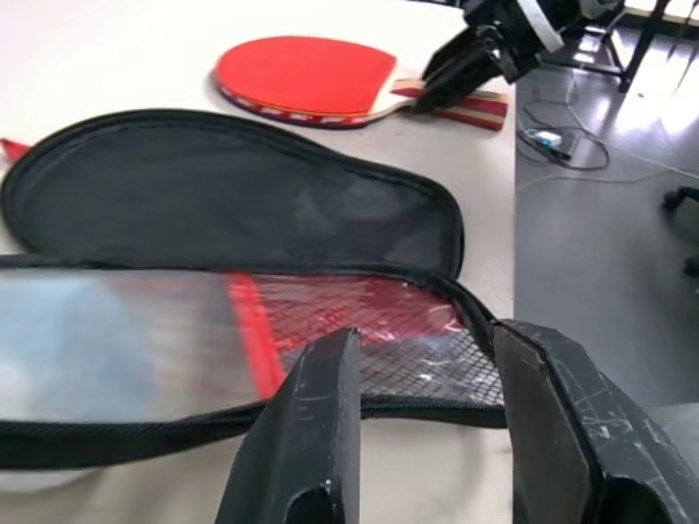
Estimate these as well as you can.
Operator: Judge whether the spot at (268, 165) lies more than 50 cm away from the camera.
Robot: no
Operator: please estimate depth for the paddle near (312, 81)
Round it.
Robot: 44 cm
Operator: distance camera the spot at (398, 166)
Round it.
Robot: 37 cm
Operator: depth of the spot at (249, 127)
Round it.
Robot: 38 cm
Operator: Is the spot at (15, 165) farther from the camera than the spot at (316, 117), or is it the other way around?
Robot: the spot at (316, 117)
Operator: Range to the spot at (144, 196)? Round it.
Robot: 31 cm
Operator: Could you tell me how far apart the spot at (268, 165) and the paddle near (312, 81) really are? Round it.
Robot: 13 cm
